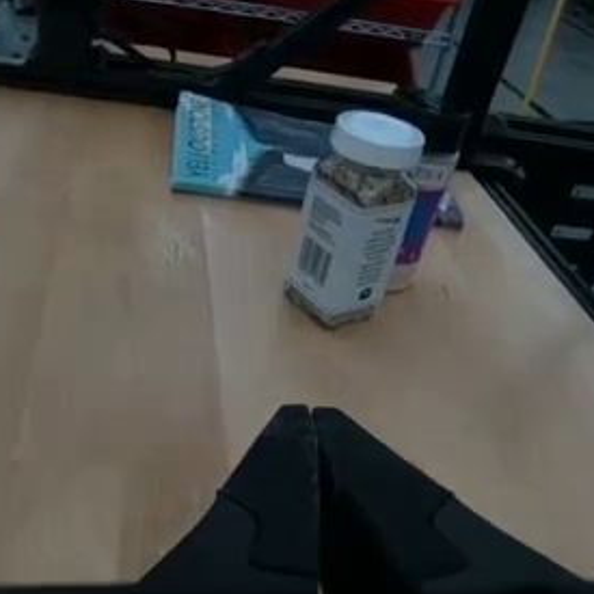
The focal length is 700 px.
Question: How wide is the white-lidded spice jar at pixel (361, 191), for grasping purposes? In metres, please.
Answer: 0.054 m

Question: Measure longest side of the white-lidded spice jar at pixel (361, 191). In metres, please.
Answer: 0.111 m

Question: Estimate, in the real 3D scene, the distance from the white lid at pixel (374, 139) to the white-lidded spice jar at pixel (361, 191). In metres, please.
Answer: 0.025 m

